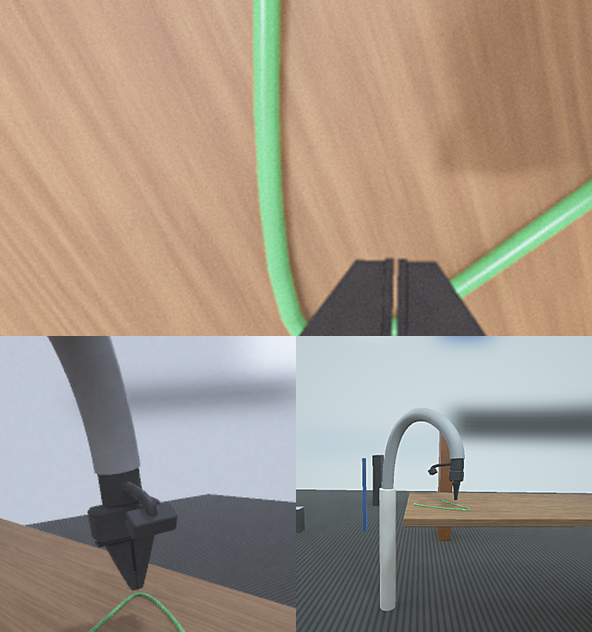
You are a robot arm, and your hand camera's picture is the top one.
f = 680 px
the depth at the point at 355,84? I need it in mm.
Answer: 155 millimetres
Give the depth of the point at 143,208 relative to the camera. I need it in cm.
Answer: 19 centimetres
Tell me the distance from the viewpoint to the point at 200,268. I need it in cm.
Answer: 20 centimetres
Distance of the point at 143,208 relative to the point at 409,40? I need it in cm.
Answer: 9 centimetres
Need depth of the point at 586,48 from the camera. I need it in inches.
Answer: 5 inches
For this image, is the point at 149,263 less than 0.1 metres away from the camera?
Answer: no
